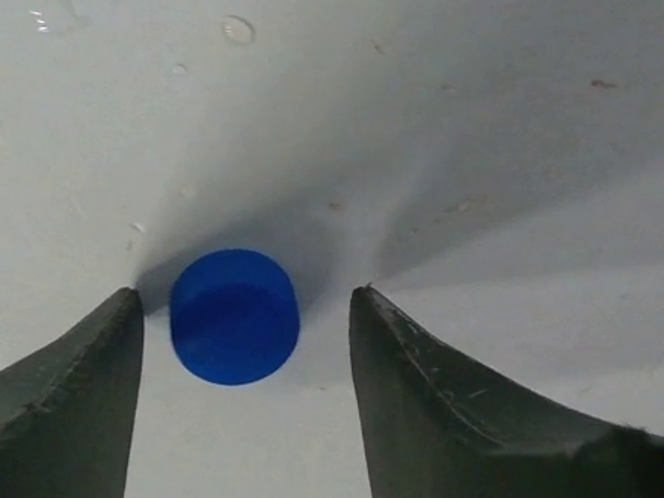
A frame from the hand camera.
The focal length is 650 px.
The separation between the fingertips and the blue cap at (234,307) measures 0.008 m.
